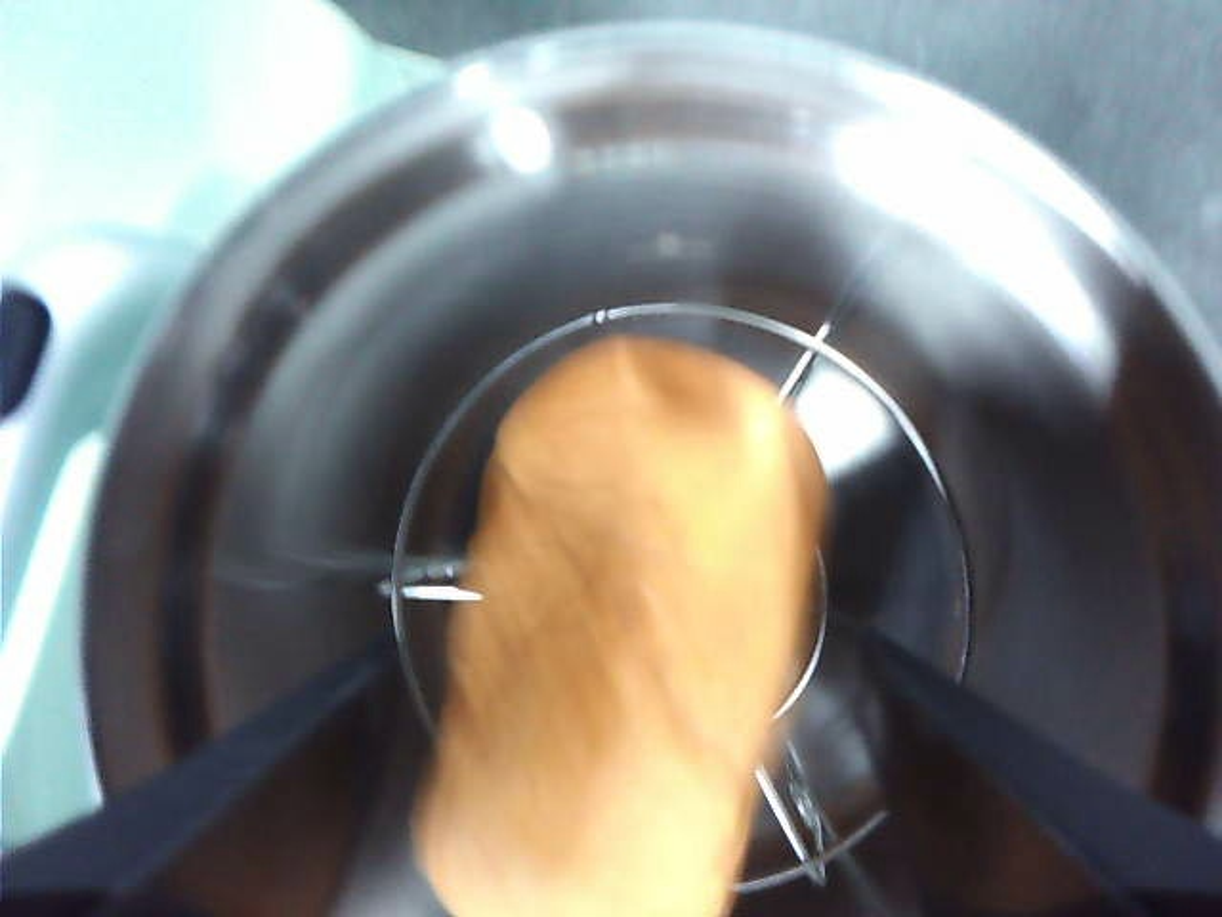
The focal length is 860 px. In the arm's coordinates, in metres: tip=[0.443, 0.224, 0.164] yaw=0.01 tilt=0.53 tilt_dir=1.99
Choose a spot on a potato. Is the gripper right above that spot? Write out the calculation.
Potato: at (631, 629)
Spot straight below the gripper: (633, 662)
Offset right in the image ≈ 0.003 m
Offset up in the image ≈ 0.005 m
Image right, in the arm's axes = (cos(yaw), sin(yaw)) = (cos(0.01), sin(0.01)) = (1.000, 0.010)
Image up, in the arm's axes = (-sin(yaw), cos(yaw)) = (-0.010, 1.000)
Move = offset right * image right + offset up * image up = 0.003 * (1.000, 0.010) + 0.005 * (-0.010, 1.000) = (0.003, 0.005) m
Target = tip + move = (0.443, 0.224) + (0.003, 0.005) = (0.446, 0.229) m
Length of the move = sqrt(0.003^2 + 0.005^2) = 0.006 m
Lined up (within 0.02 m)? 0.006 < 0.02, so yes
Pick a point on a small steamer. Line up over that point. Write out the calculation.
Small steamer: at (172, 575)
Spot straight below the gripper: (633, 662)
Offset right in the image ≈ -0.062 m
Offset up in the image ≈ 0.012 m
Image right, in the arm's axes = (cos(yaw), sin(yaw)) = (cos(0.01), sin(0.01)) = (1.000, 0.010)
Image up, in the arm's axes = (-sin(yaw), cos(yaw)) = (-0.010, 1.000)
Move = offset right * image right + offset up * image up = -0.062 * (1.000, 0.010) + 0.012 * (-0.010, 1.000) = (-0.062, 0.011) m
Target = tip + move = (0.443, 0.224) + (-0.062, 0.011) = (0.381, 0.235) m
Length of the move = sqrt((-0.062)^2 + 0.011^2) = 0.063 m
Lined up before the move (within 0.02 m)? 0.063 >= 0.02, so no
